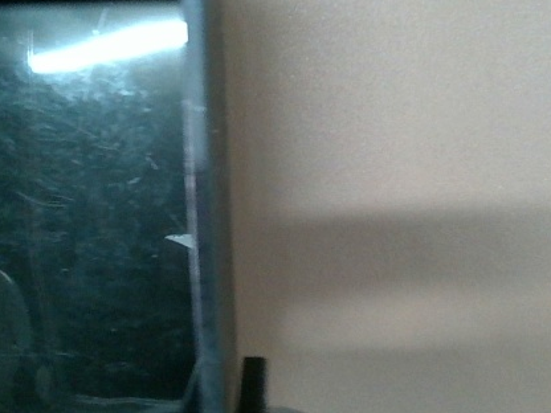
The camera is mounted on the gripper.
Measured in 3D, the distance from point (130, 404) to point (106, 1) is 15.6 cm.
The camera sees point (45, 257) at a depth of 19.9 cm.
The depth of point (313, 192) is 19.4 cm.
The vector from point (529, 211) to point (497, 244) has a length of 1.7 cm.
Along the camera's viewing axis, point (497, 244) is 19.4 cm out.
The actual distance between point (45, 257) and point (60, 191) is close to 2.7 cm.
